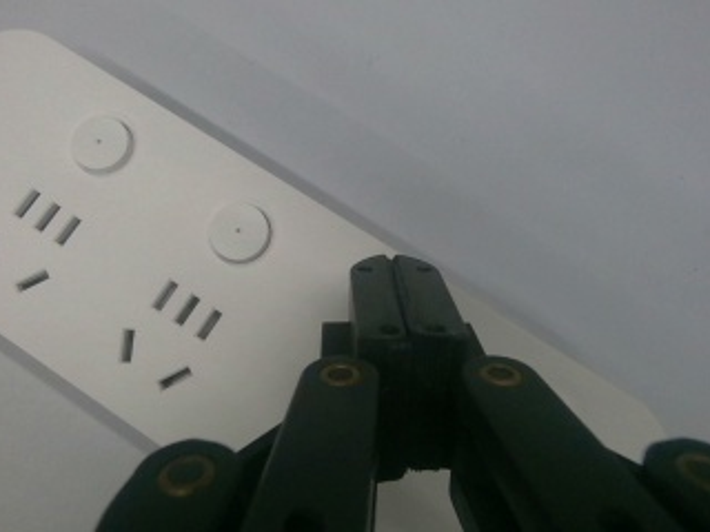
* **distance between pixel (577, 273) and pixel (451, 291) (cm):** 6.1
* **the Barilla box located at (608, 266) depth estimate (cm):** Not in this picture
* **nearer to lens (pixel (451, 344) / pixel (573, 218)):** pixel (451, 344)
* **round button visible:** True
